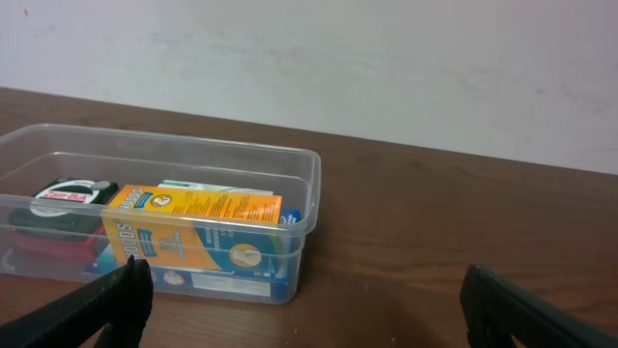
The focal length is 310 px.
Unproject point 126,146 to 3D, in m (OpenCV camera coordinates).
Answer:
(-0.196, -0.028, 0.338)

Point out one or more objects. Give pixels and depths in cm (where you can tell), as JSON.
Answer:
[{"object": "yellow box", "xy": [194, 227], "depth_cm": 23.5}, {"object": "container", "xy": [307, 207]}]

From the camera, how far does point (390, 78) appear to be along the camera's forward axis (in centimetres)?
54.1

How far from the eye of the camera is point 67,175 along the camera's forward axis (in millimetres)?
357

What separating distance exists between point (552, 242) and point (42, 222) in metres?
0.540

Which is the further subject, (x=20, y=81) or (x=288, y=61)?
(x=20, y=81)

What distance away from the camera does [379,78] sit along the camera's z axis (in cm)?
54.5

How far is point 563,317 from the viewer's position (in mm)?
63

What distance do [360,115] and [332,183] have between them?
182 mm

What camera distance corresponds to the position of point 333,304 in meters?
0.287

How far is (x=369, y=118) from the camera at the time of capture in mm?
583

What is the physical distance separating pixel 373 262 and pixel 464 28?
39.5 centimetres

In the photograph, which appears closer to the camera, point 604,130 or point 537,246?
point 537,246

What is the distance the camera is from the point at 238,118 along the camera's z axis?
2.085 ft

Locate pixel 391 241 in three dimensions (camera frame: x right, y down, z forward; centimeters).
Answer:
(10.0, 8.0, 36.5)

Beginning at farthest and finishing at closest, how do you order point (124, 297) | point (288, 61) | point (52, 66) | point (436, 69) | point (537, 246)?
point (52, 66), point (288, 61), point (436, 69), point (537, 246), point (124, 297)

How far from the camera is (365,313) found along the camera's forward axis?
280 mm

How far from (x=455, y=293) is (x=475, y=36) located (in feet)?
1.301
